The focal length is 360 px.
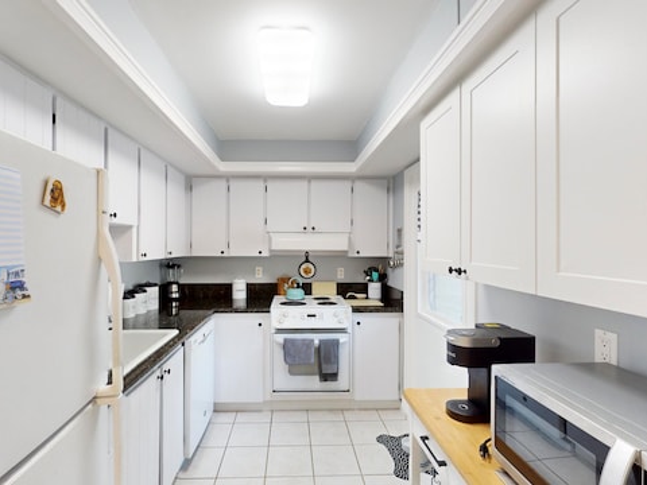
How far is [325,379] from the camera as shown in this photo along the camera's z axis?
3.19 metres

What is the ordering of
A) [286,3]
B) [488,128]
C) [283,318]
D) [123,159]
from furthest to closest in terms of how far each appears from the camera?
[283,318], [123,159], [286,3], [488,128]

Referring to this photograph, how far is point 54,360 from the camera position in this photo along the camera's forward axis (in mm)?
795

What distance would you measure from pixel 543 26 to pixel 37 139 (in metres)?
1.76

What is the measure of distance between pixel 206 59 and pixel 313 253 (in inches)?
88.2

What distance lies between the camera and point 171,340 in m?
2.09

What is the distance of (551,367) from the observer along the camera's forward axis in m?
1.11

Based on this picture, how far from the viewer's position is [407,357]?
3.25 metres

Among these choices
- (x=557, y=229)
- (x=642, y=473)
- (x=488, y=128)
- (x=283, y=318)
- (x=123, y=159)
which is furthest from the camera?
(x=283, y=318)

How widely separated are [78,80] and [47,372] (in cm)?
120

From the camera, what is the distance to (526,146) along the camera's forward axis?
1.10 m

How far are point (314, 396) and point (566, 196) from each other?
9.26 feet

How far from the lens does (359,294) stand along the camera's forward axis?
3.86m

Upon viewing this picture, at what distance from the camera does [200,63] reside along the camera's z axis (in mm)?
2045

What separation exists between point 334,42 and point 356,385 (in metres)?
2.74

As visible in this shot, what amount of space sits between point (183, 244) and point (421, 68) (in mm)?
2546

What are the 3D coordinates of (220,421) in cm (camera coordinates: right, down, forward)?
(-89, 153, 303)

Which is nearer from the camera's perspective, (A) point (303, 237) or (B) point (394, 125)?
(B) point (394, 125)

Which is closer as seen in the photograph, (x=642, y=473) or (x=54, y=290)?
(x=642, y=473)

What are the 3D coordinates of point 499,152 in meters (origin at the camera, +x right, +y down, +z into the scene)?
(0.58, -0.30, 1.24)

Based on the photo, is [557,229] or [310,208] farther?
[310,208]

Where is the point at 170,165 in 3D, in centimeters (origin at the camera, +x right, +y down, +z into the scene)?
(-130, -65, 296)

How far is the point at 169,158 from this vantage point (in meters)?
2.76
